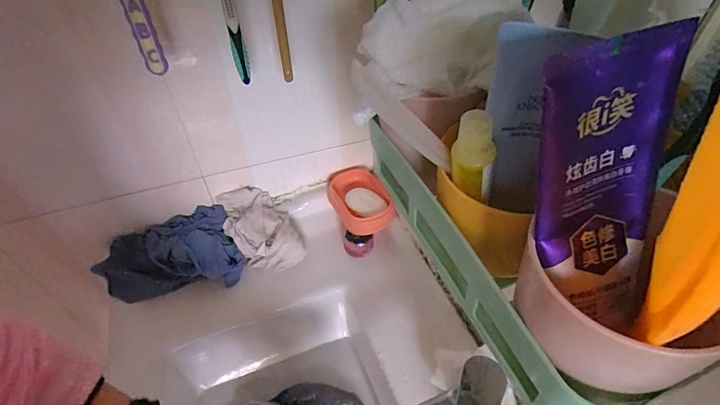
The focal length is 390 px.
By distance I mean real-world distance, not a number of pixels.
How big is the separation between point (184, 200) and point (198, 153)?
0.284 feet

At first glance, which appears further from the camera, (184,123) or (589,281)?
(184,123)

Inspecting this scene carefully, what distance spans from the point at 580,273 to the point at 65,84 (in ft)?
1.91

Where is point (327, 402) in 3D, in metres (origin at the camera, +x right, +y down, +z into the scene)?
(-0.049, 0.299, 0.583)

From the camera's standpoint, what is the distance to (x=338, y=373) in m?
0.60

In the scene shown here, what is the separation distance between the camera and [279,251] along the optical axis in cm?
61.8

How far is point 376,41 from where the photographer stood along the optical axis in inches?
9.91

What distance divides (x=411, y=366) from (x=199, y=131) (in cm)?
45.2

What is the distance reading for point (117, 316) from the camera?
68.7 centimetres

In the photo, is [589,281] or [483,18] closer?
[589,281]

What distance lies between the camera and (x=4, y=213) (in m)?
0.54

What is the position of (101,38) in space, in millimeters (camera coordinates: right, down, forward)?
(-303, -193, 455)

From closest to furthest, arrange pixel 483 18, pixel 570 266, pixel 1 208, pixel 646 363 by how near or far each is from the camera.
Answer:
pixel 646 363 → pixel 570 266 → pixel 483 18 → pixel 1 208

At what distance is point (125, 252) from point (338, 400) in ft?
1.31

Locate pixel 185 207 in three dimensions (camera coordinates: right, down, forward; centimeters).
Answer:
(-28.5, 0.8, 63.6)

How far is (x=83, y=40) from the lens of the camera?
0.45 m

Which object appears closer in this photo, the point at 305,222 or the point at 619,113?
the point at 619,113

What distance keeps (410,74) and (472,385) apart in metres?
0.28

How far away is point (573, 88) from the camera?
0.422 ft

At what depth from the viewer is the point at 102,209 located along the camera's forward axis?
587mm

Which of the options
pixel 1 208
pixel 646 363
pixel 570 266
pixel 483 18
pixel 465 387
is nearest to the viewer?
pixel 646 363

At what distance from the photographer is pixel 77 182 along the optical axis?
554mm

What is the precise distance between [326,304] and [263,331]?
0.10 m
